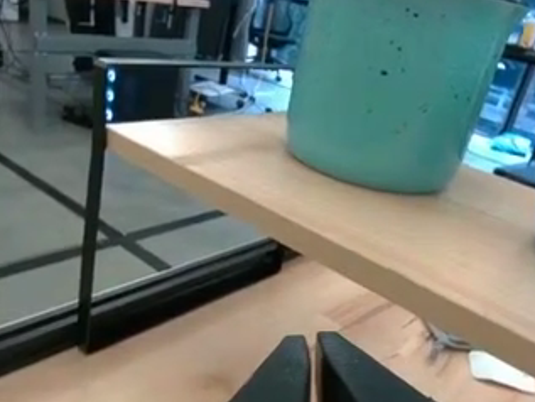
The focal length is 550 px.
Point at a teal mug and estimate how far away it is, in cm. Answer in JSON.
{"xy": [409, 31], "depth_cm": 24.1}
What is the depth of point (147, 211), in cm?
261.5
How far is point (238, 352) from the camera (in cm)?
38.2
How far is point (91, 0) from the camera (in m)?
3.439
